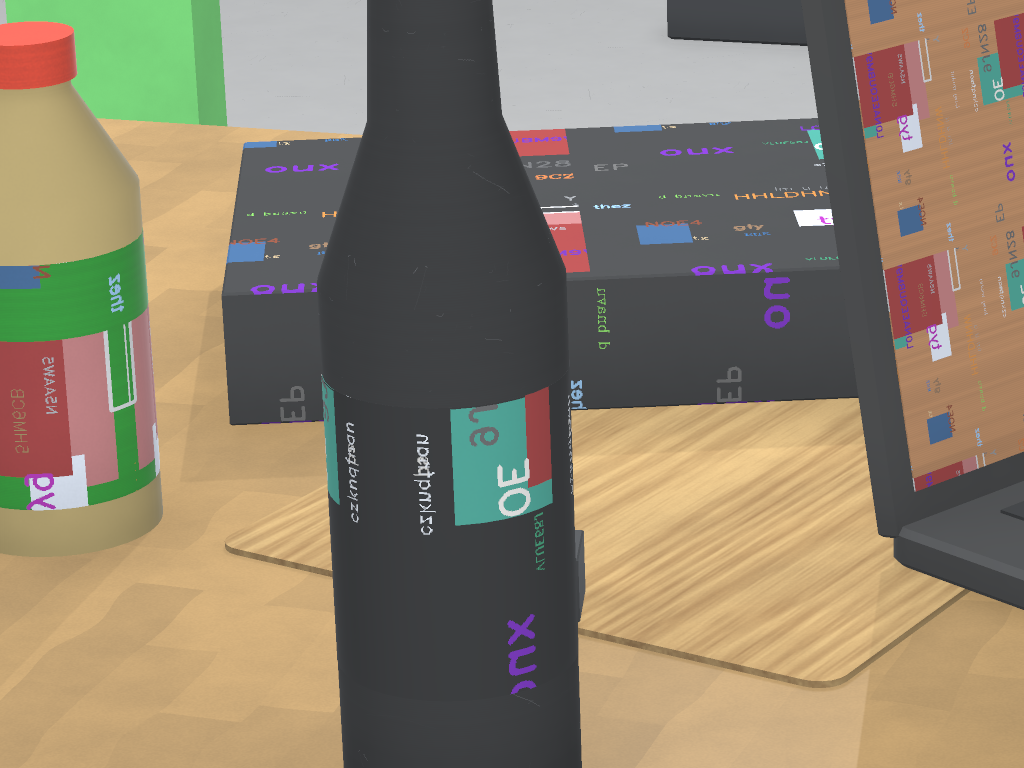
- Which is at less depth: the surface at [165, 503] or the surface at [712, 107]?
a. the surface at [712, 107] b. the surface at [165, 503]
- b
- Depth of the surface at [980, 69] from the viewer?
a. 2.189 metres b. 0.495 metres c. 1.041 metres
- c
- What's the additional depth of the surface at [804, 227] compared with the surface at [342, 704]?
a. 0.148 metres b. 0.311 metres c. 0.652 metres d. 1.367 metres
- b
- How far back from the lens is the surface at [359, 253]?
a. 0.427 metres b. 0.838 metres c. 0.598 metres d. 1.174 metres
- b
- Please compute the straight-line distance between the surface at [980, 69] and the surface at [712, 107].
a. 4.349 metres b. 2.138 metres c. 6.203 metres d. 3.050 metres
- d
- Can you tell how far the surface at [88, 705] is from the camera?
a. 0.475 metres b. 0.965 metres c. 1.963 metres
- b
